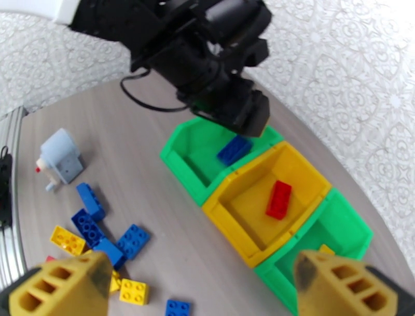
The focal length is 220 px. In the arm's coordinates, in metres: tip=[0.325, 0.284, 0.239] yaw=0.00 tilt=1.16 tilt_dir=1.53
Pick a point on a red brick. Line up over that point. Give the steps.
Red brick: at (278, 200)
Going straight down, the gripper lands at: (192, 295)
Gap right in the picture ~ 0.141 m
Gap up in the picture ~ 0.151 m
Picture right, in the arm's axes = (cos(yaw), sin(yaw)) = (cos(0.00), sin(0.00)) = (1.000, 0.000)
Picture up, in the arm's axes = (-sin(yaw), cos(yaw)) = (0.000, 1.000)
Move = gap right * picture right + gap up * picture up = 0.141 * (1.000, 0.000) + 0.151 * (0.000, 1.000) = (0.141, 0.151) m
Goal = tip + move = (0.325, 0.284) + (0.141, 0.151) = (0.466, 0.435) m
Distance to move = sqrt(0.141**2 + 0.151**2) = 0.207 m
Lined up before moving (within 0.02 m)? 0.207 >= 0.02, so no
